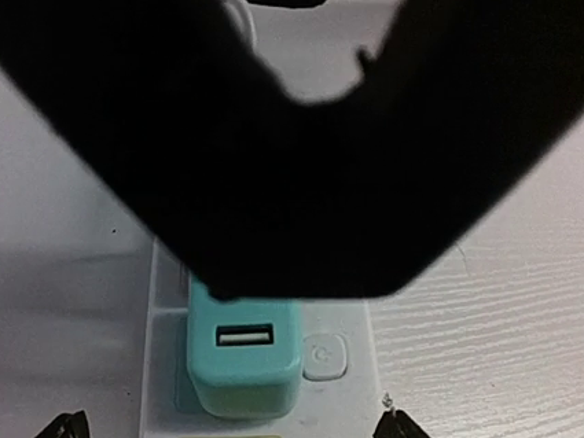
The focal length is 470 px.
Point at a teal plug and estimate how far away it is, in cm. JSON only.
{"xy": [243, 343], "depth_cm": 9.8}
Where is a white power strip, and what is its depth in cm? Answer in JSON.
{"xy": [326, 433], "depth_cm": 12.9}
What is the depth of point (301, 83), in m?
0.277
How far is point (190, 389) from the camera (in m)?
0.141
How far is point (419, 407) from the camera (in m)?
0.157
